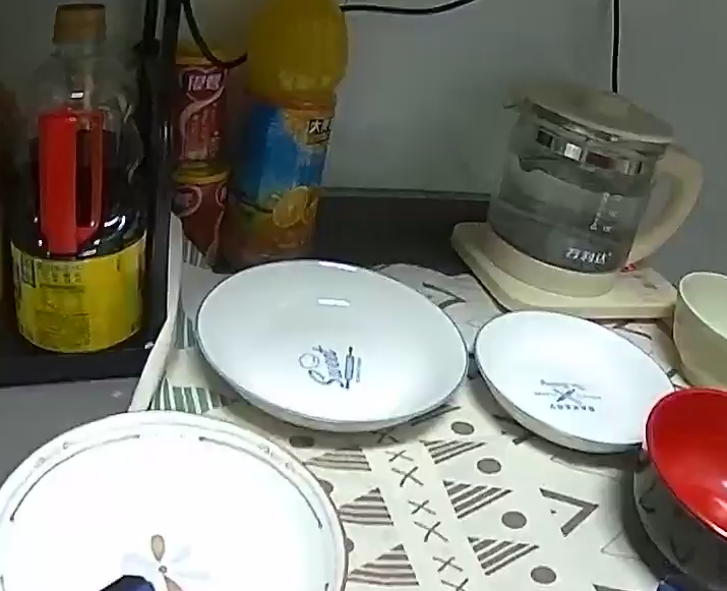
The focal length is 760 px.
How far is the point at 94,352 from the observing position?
1.646ft

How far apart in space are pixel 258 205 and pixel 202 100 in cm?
10.2

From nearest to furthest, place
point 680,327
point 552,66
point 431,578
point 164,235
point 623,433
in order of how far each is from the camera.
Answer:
point 431,578, point 164,235, point 623,433, point 680,327, point 552,66

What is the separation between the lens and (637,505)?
460 mm

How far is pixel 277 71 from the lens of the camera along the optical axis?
575 millimetres

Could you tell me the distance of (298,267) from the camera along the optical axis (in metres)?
0.624

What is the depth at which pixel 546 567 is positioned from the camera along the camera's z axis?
0.438 metres

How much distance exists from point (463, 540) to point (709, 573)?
0.156 meters

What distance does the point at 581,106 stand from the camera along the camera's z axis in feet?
2.116

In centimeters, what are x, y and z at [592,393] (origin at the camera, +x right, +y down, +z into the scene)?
(18.7, 7.7, 59.7)

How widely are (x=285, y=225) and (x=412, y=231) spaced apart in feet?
0.552

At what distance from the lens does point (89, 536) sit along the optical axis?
39.0 cm

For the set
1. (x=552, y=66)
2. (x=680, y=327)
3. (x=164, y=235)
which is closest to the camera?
(x=164, y=235)

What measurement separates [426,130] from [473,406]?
311 millimetres

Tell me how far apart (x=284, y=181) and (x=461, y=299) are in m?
0.190

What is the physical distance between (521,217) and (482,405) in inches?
7.88

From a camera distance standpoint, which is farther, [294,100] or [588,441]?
[294,100]

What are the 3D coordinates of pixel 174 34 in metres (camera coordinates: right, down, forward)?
(-0.118, -0.165, 0.444)

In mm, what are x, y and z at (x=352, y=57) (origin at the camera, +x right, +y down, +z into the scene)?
(-12, -220, 676)

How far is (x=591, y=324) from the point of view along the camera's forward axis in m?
0.641

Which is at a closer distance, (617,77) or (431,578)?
(431,578)

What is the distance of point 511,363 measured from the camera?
0.603 meters

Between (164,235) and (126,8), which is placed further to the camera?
(126,8)
